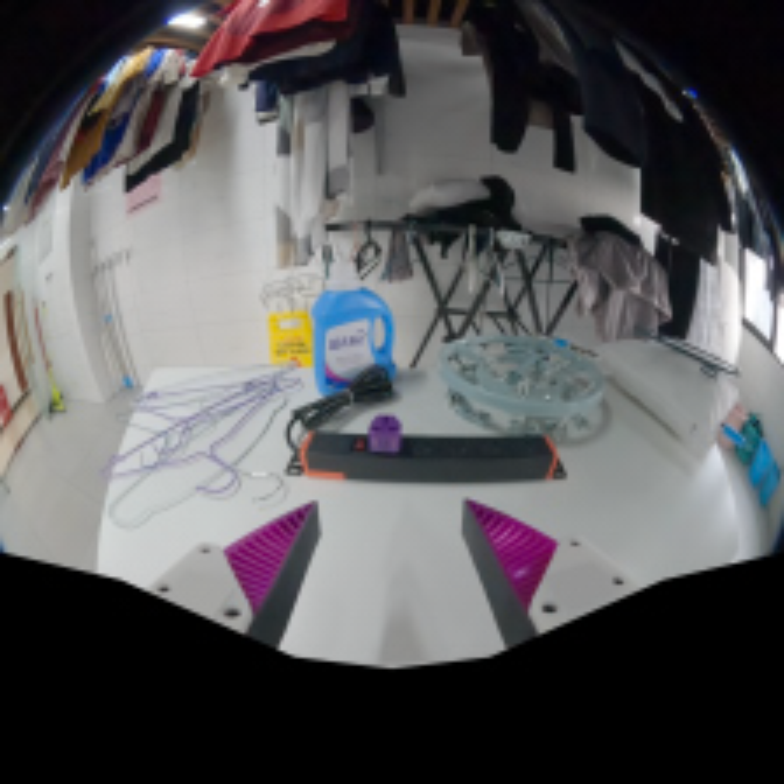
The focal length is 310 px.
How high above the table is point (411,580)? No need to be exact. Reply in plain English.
Its height is 0 mm.

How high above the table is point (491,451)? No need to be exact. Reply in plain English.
Its height is 39 mm.

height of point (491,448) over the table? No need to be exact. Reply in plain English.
It's 39 mm up.

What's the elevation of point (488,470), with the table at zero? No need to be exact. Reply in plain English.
Its height is 23 mm.

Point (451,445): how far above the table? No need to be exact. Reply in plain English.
Its height is 39 mm.

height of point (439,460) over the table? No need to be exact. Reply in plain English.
It's 37 mm up.

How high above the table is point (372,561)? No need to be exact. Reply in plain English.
It's 0 mm up.

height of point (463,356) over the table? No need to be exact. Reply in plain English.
Its height is 42 mm.

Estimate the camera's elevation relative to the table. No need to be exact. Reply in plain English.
The camera is at 282 mm.

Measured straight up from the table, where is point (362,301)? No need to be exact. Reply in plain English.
It's 165 mm up.

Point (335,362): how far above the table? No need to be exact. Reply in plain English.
Its height is 65 mm.

